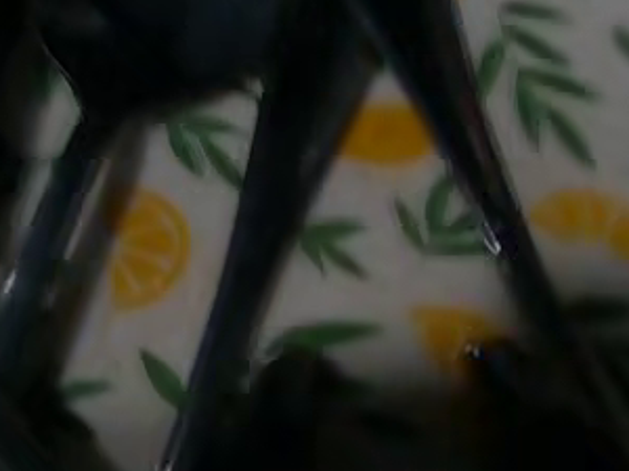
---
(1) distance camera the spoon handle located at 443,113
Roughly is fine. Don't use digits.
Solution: thirteen centimetres
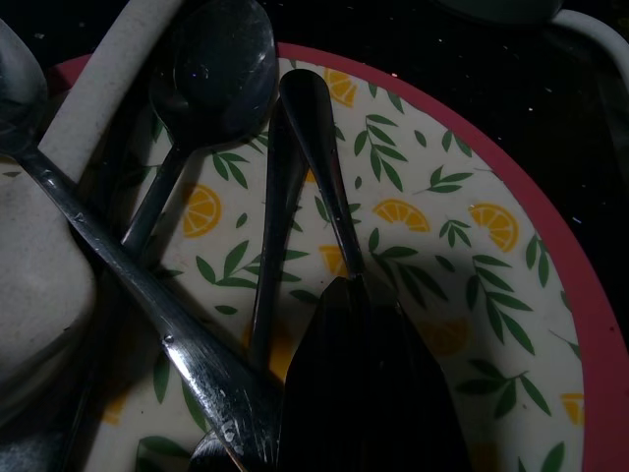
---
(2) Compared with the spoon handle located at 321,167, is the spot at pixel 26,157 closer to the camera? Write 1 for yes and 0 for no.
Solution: 1
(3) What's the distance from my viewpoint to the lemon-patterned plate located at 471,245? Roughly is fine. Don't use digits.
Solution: fourteen centimetres
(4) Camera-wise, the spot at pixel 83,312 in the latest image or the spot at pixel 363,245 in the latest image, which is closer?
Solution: the spot at pixel 83,312 in the latest image
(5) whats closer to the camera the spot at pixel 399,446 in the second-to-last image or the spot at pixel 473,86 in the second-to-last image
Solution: the spot at pixel 399,446 in the second-to-last image
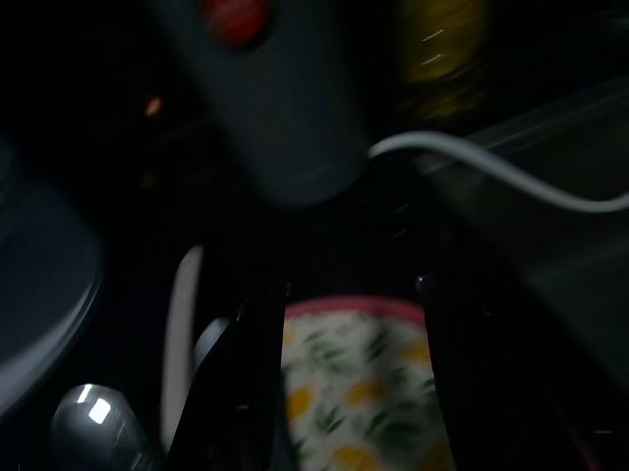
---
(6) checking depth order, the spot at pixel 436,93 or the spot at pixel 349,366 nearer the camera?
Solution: the spot at pixel 349,366
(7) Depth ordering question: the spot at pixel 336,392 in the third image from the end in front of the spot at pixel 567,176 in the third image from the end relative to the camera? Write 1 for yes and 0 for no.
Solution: 1
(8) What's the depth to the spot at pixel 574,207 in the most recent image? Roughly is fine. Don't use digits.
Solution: thirty-four centimetres
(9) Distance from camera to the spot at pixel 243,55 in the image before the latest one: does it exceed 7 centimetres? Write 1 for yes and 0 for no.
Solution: 1
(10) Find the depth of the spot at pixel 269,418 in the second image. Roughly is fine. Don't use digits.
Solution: eight centimetres
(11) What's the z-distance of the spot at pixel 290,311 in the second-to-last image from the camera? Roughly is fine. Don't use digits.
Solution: eleven centimetres
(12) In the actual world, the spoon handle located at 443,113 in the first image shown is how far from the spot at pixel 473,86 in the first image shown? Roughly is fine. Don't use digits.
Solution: one centimetre
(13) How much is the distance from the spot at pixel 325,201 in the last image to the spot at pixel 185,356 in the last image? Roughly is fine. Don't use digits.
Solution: seventeen centimetres
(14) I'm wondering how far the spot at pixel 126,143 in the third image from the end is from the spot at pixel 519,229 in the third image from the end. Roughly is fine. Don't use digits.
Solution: six centimetres
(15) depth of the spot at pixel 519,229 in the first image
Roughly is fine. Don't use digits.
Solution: thirteen centimetres
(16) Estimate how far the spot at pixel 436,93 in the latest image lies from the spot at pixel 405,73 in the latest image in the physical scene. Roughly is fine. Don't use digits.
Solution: three centimetres
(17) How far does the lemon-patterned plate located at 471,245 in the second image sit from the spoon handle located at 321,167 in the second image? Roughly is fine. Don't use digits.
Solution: six centimetres
